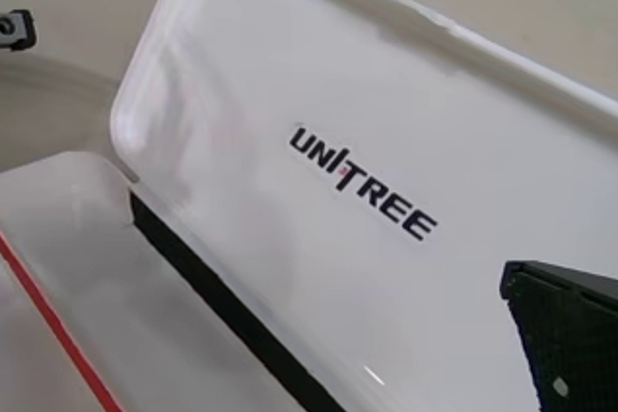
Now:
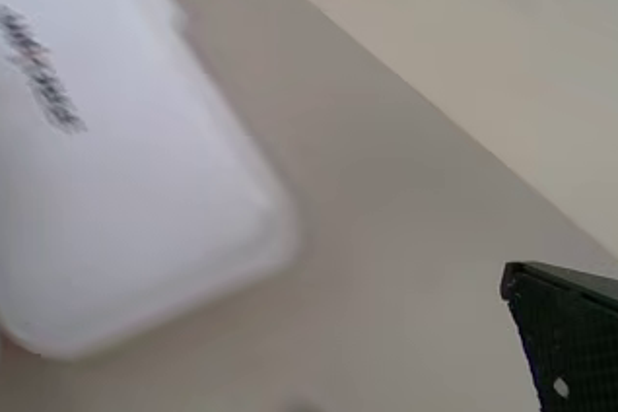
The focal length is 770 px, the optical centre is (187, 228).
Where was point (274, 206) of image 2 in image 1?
out of view
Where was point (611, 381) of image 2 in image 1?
on the gripper
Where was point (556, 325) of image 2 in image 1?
on the gripper
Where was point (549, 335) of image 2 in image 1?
on the gripper
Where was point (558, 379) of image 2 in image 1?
on the gripper
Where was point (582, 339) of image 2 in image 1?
on the gripper
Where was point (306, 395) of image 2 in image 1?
out of view
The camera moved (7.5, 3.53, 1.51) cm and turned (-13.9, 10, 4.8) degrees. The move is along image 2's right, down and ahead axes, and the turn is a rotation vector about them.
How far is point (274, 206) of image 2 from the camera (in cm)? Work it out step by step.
In image 1: out of view, so can't triangulate
Depth ≈ 24.9 cm
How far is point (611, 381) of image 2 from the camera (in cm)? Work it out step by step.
In image 1: it moves with the camera, so can't triangulate
Depth ≈ 7.7 cm
